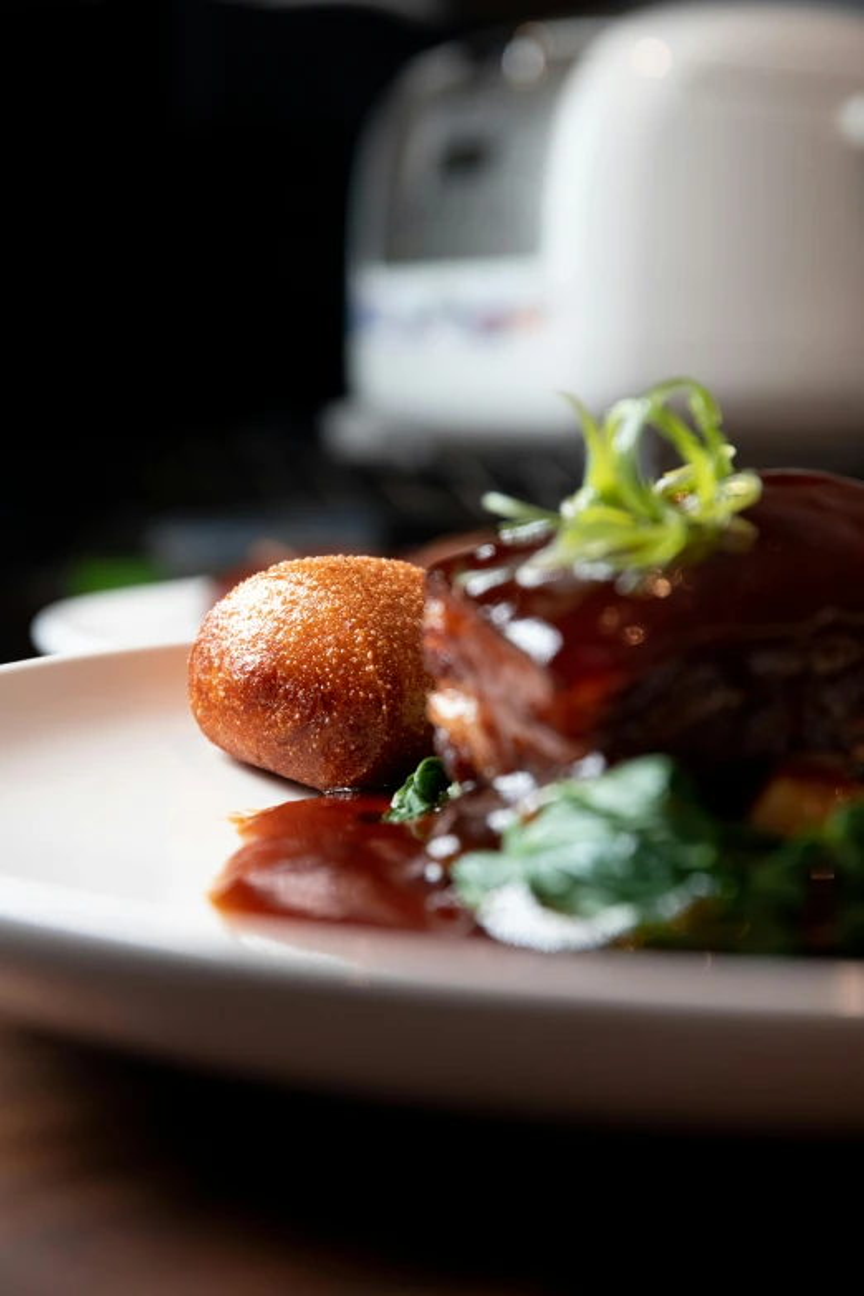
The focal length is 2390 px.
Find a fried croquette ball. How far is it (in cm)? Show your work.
Pixel: (318, 671)
Endpoints: (189, 676), (424, 667)
Size in the image = √((424 − 189)² + (676 − 667)²) = 235 px
Physical size ≈ 5.1 cm
Depth = focal length × physical size ÷ size in the image = 2390 × 5.1 ÷ 235 = 51.9 cm
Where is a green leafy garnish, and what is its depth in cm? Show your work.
Pixel: (634, 500)
Endpoints: (508, 537), (734, 451)
Size in the image = √((734 − 508)² + (537 − 451)²) = 242 px
Physical size ≈ 4.3 cm
Depth = focal length × physical size ÷ size in the image = 2390 × 4.3 ÷ 242 = 42.5 cm
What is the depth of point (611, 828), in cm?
37.6
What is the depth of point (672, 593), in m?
0.402
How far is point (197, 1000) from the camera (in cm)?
33.7
